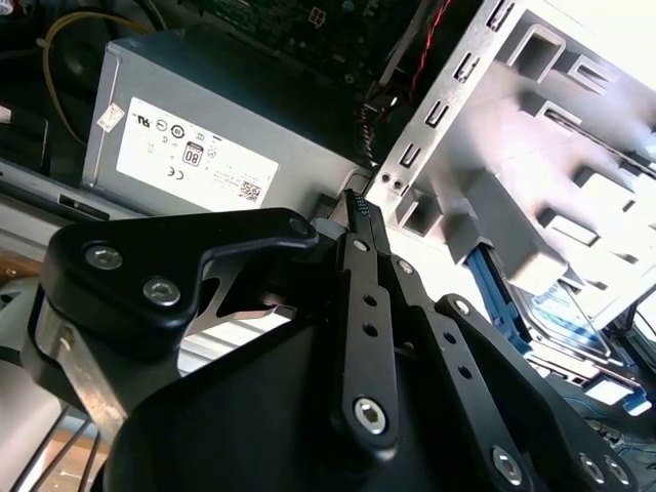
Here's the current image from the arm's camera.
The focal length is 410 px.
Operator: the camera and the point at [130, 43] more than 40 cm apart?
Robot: No
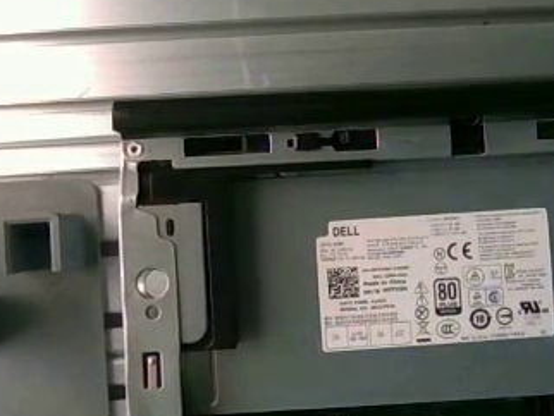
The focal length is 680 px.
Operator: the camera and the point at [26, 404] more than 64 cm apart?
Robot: No
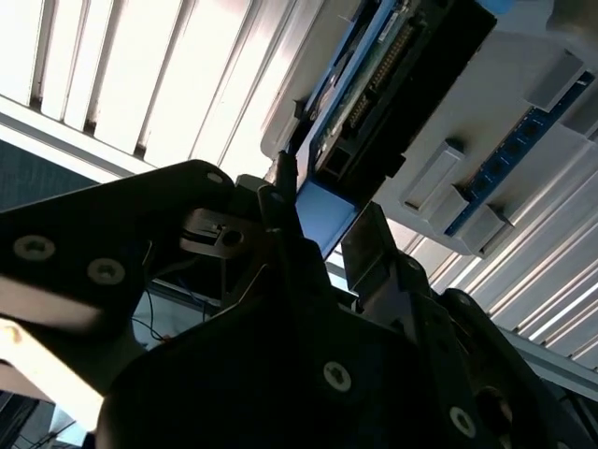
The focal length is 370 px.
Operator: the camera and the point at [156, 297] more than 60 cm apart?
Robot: Yes
